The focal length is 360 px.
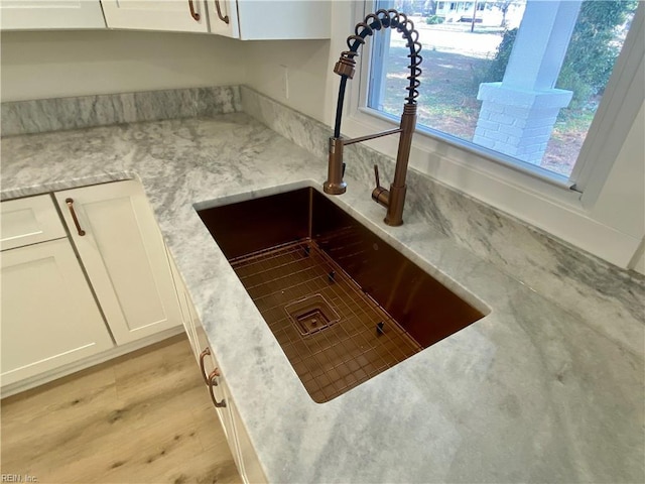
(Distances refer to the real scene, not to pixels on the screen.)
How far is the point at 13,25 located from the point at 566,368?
1.88 m

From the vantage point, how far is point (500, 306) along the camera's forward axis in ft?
2.47

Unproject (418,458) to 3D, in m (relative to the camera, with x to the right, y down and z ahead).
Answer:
(0.13, 0.29, 0.49)

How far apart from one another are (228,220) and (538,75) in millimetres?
904

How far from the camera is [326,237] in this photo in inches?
49.7

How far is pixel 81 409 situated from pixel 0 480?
0.30 metres

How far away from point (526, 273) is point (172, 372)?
150cm

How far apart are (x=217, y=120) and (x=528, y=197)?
162cm

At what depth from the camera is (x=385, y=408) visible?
556 mm

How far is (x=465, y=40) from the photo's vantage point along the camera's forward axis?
903mm

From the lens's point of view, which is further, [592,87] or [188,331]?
[188,331]

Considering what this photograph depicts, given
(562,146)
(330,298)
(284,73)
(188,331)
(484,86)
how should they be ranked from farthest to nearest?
(284,73)
(188,331)
(330,298)
(484,86)
(562,146)

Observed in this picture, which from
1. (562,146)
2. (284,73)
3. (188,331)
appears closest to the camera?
(562,146)

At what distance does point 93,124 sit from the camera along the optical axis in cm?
173

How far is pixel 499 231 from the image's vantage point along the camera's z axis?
835mm

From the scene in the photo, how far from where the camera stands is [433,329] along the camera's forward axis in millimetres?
889

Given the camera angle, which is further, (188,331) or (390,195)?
(188,331)

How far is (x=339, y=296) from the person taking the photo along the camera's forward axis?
42.3 inches

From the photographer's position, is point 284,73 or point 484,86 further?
point 284,73

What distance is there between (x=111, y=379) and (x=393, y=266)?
4.63ft

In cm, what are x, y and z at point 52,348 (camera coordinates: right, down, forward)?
(-111, 44, 150)

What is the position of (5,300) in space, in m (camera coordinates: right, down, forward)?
(-1.14, 0.21, 1.31)

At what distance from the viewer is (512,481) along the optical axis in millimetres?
474
